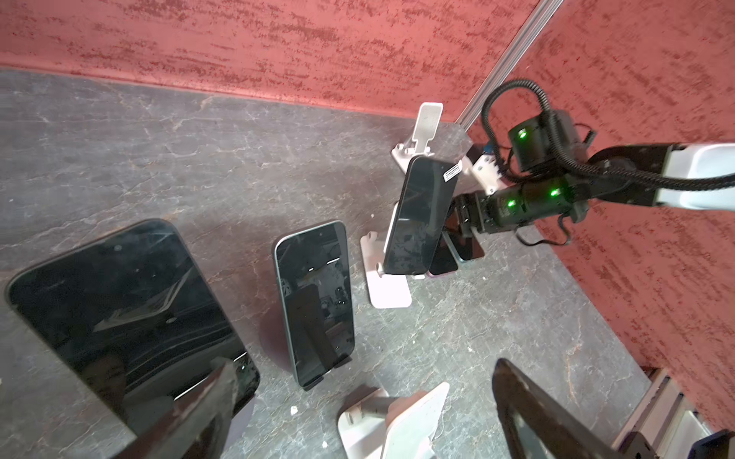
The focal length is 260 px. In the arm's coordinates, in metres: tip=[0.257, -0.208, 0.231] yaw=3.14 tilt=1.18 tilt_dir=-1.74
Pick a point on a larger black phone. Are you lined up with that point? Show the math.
Larger black phone: at (120, 301)
Going straight down, the gripper lands at: (281, 422)
Gap right in the picture ≈ -0.116 m
Gap up in the picture ≈ 0.040 m
Picture right, in the arm's axes = (cos(yaw), sin(yaw)) = (cos(3.14), sin(3.14)) = (-1.000, 0.002)
Picture up, in the arm's axes = (-sin(yaw), cos(yaw)) = (-0.002, -1.000)
Move = gap right × picture right + gap up × picture up = -0.116 × (-1.000, 0.002) + 0.040 × (-0.002, -1.000) = (0.116, -0.040) m
New position = tip + move = (0.257, -0.208) + (0.116, -0.040) = (0.373, -0.248) m
Length of the move = √(0.116² + (-0.040)²) = 0.123 m
Lined up (within 0.02 m)? 0.123 ≥ 0.02, so no
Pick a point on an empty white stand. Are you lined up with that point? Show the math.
Empty white stand: at (398, 422)
Going straight down, the gripper lands at: (281, 422)
Gap right in the picture ≈ 0.066 m
Gap up in the picture ≈ -0.007 m
Picture right, in the arm's axes = (cos(yaw), sin(yaw)) = (cos(3.14), sin(3.14)) = (-1.000, 0.002)
Picture up, in the arm's axes = (-sin(yaw), cos(yaw)) = (-0.002, -1.000)
Move = gap right × picture right + gap up × picture up = 0.066 × (-1.000, 0.002) + (-0.007) × (-0.002, -1.000) = (-0.066, 0.007) m
New position = tip + move = (0.257, -0.208) + (-0.066, 0.007) = (0.191, -0.201) m
Length of the move = √((-0.066)² + 0.007²) = 0.066 m
Lined up (within 0.02 m)? 0.066 ≥ 0.02, so no
